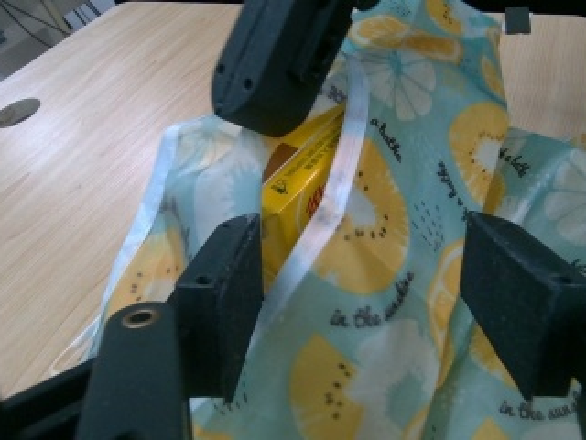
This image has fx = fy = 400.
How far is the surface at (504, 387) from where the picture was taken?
0.157 m.

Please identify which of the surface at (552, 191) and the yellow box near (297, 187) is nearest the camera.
The yellow box near (297, 187).

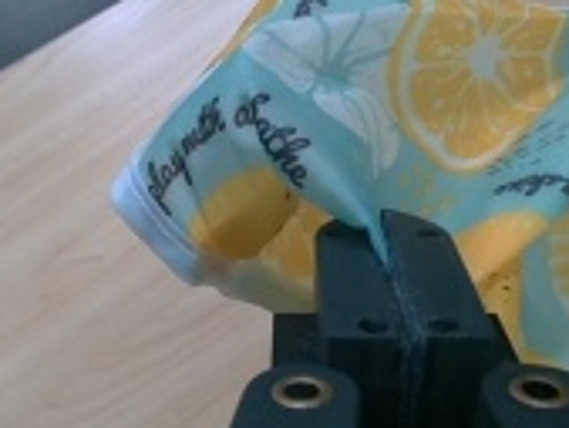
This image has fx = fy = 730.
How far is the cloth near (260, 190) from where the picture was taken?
0.118 m.

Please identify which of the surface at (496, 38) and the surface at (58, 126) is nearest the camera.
The surface at (496, 38).

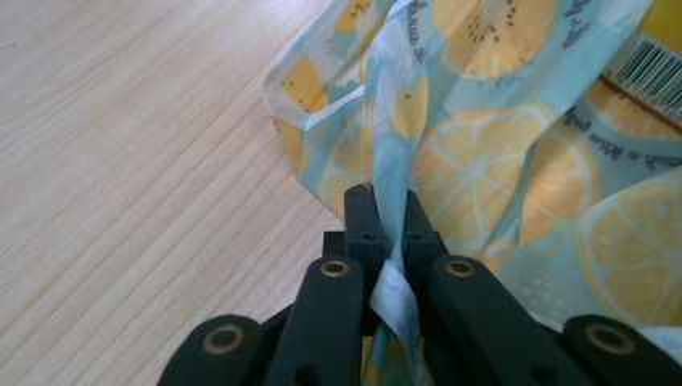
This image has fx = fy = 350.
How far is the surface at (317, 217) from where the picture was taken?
0.125 m.

